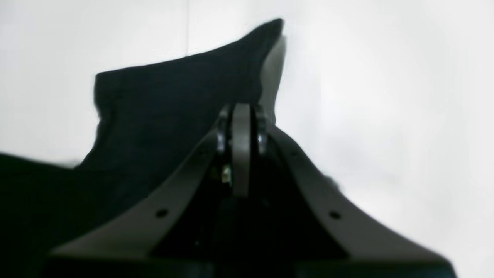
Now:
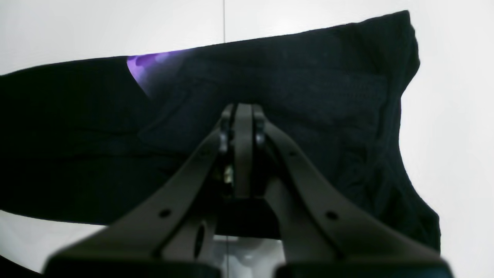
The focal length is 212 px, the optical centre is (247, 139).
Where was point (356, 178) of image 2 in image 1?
out of view
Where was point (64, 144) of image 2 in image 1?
out of view
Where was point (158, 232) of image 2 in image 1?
on the gripper
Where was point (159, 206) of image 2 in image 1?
on the gripper
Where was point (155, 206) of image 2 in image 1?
on the gripper
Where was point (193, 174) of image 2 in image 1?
on the gripper
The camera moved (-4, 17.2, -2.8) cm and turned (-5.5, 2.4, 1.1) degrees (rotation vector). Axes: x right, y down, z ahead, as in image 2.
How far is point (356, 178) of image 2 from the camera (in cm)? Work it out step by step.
In image 1: out of view, so can't triangulate
Estimated depth ≈ 17.2 cm
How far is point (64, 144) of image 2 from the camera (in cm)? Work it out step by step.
In image 1: out of view, so can't triangulate
Estimated depth ≈ 18.1 cm
